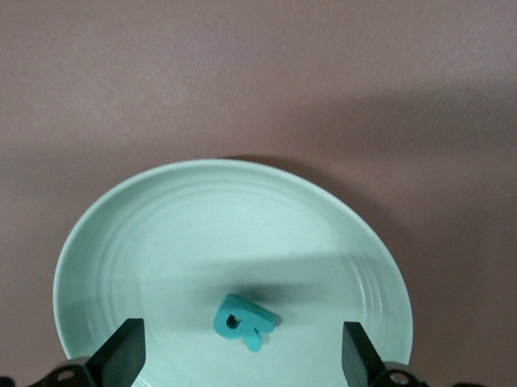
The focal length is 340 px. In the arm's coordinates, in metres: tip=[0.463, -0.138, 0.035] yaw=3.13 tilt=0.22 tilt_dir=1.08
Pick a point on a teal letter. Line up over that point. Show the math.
Teal letter: at (243, 321)
Where the gripper would land: (254, 298)
Gap right in the image ≈ -0.006 m
Gap up in the image ≈ -0.011 m
Image right, in the arm's axes = (cos(yaw), sin(yaw)) = (cos(3.13), sin(3.13)) = (-1.000, 0.012)
Image up, in the arm's axes = (-sin(yaw), cos(yaw)) = (-0.012, -1.000)
Move = gap right × image right + gap up × image up = -0.006 × (-1.000, 0.012) + (-0.011) × (-0.012, -1.000) = (0.006, 0.011) m
New position = tip + move = (0.463, -0.138) + (0.006, 0.011) = (0.469, -0.127) m
Distance to move = √(0.006² + 0.011²) = 0.013 m
Lined up to begin with (within 0.02 m)? 0.013 < 0.02, so yes
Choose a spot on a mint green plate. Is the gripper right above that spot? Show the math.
Mint green plate: at (116, 252)
Where the gripper would land: (254, 298)
Gap right in the image ≈ -0.081 m
Gap up in the image ≈ 0.028 m
Image right, in the arm's axes = (cos(yaw), sin(yaw)) = (cos(3.13), sin(3.13)) = (-1.000, 0.012)
Image up, in the arm's axes = (-sin(yaw), cos(yaw)) = (-0.012, -1.000)
Move = gap right × image right + gap up × image up = -0.081 × (-1.000, 0.012) + 0.028 × (-0.012, -1.000) = (0.081, -0.029) m
New position = tip + move = (0.463, -0.138) + (0.081, -0.029) = (0.544, -0.167) m
Distance to move = √(0.081² + (-0.029)²) = 0.086 m
Lined up (within 0.02 m)? 0.086 ≥ 0.02, so no
